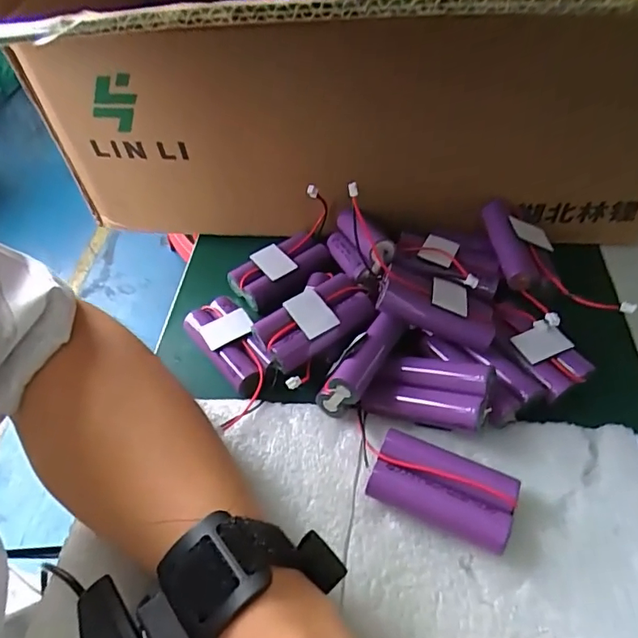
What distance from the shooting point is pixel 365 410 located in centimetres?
28.7

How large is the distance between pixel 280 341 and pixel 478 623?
16.2 centimetres

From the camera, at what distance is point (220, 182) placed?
1.146 feet

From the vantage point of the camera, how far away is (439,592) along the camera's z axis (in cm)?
22.7

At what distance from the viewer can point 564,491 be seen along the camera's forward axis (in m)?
0.252

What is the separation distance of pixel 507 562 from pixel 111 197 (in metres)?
0.347

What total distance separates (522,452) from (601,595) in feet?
0.224

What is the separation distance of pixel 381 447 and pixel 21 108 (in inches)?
79.83

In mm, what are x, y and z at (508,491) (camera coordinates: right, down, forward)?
(87, 79, 237)

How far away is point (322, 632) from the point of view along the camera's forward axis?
0.175 m

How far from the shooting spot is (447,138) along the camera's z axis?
0.276m

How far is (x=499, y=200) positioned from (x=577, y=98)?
8.3 cm

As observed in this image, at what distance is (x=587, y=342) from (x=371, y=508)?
6.20 inches

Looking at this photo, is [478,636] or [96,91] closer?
[478,636]

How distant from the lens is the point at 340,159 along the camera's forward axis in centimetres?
29.8

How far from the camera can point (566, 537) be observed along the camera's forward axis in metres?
0.239

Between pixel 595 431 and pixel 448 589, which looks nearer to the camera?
pixel 448 589

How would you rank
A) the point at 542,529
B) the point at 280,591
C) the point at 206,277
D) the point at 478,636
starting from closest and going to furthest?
the point at 280,591 → the point at 478,636 → the point at 542,529 → the point at 206,277

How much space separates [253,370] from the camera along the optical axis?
11.82 inches

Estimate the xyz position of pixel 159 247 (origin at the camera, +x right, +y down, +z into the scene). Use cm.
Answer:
(-44.5, -20.0, 144.3)

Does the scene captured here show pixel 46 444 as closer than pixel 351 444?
Yes

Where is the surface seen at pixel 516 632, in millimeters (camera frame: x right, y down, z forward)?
(83, 131, 217)

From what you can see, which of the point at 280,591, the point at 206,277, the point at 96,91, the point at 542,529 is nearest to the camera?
the point at 280,591
